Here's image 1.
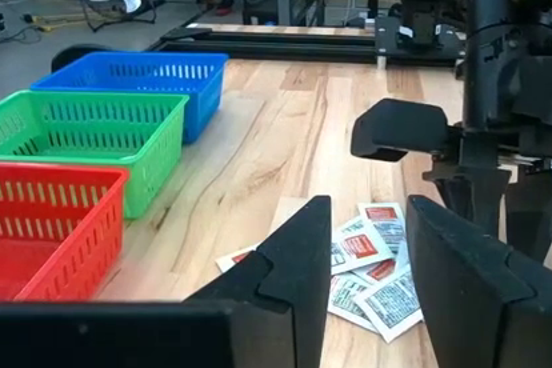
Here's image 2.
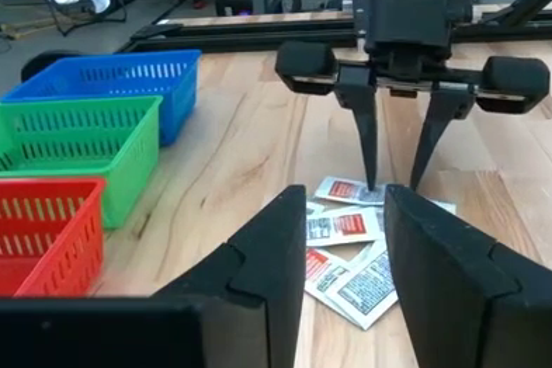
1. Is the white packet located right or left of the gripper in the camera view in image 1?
right
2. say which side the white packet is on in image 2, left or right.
right
